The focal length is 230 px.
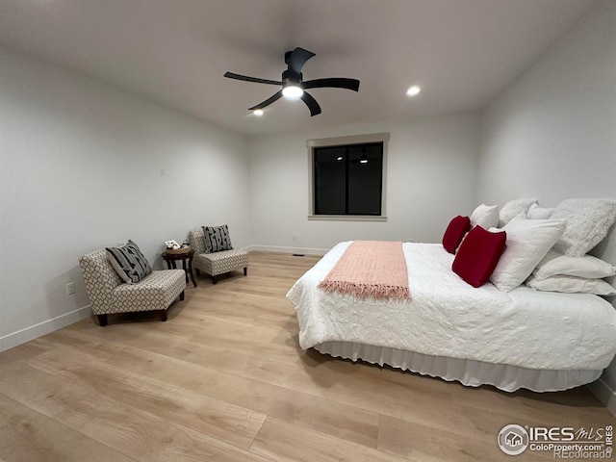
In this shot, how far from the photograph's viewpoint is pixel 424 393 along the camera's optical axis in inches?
59.4

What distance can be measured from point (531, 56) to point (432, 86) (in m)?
0.89

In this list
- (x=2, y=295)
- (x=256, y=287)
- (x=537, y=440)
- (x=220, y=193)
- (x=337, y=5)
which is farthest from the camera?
(x=220, y=193)

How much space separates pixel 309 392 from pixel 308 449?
349 mm

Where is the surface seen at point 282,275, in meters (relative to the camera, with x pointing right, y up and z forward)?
(-0.42, -0.73, 3.77)

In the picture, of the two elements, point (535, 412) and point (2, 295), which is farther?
point (2, 295)

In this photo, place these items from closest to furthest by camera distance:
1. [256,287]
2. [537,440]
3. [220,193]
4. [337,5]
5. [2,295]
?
[537,440] < [337,5] < [2,295] < [256,287] < [220,193]

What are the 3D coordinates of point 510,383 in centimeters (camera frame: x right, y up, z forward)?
(130, -98, 147)

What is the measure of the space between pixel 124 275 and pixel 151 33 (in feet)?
7.36

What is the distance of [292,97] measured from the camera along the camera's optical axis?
2.30 metres

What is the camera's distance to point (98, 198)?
2646 mm

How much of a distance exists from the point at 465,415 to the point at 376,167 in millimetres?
4082

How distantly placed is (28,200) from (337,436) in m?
3.19

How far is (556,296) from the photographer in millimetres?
1398

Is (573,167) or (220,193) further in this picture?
(220,193)

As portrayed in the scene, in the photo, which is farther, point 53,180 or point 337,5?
point 53,180

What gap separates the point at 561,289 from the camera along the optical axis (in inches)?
57.4

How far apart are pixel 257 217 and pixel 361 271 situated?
3.94 m

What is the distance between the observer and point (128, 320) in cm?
246

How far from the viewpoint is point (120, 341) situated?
6.89ft

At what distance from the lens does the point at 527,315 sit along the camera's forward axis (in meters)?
1.36

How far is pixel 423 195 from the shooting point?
428 cm

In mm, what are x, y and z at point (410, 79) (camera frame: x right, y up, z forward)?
(1198, 1772, 2689)
